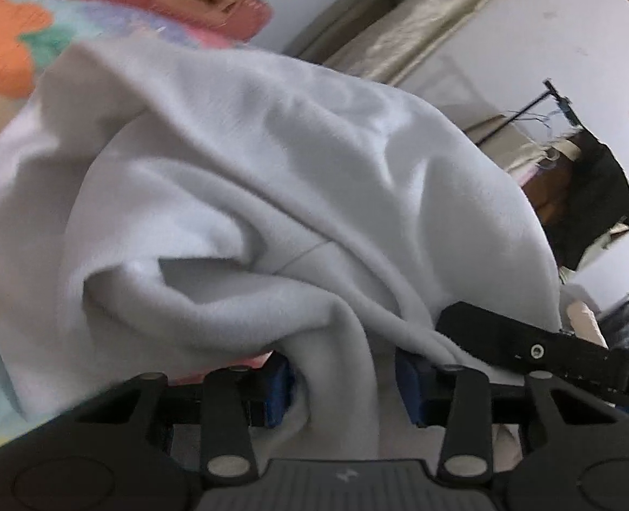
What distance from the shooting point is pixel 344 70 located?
3.888 feet

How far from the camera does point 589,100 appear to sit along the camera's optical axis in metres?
1.225

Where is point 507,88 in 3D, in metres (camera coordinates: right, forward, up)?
(0.729, 1.333, 0.649)

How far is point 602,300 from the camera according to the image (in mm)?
1414

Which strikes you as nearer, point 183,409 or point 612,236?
point 183,409

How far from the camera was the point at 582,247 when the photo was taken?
1.093 metres

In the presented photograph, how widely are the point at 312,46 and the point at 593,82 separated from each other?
1.098 m

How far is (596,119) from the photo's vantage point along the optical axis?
123.7cm

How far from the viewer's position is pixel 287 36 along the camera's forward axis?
1.263 m

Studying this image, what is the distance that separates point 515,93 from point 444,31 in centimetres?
38.6

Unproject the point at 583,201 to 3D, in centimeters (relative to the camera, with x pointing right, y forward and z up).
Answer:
(84.5, 106.8, 17.6)

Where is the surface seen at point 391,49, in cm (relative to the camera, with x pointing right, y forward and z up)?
(22.9, 112.9, 64.3)

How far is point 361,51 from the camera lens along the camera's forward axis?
1143mm

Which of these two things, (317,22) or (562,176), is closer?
(562,176)

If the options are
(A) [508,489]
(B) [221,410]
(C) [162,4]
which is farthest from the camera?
(C) [162,4]

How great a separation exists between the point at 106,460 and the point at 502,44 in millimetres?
1672

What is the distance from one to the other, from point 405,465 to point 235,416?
0.035 metres

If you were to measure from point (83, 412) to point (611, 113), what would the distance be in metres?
1.764

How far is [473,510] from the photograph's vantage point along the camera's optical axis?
47mm

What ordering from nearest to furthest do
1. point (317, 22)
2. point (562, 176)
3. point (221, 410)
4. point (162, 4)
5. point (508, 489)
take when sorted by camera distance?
point (508, 489) < point (221, 410) < point (162, 4) < point (562, 176) < point (317, 22)

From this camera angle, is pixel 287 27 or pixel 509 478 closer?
pixel 509 478

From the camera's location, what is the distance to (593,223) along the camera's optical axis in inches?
41.92

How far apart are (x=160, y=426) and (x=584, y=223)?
4.409ft
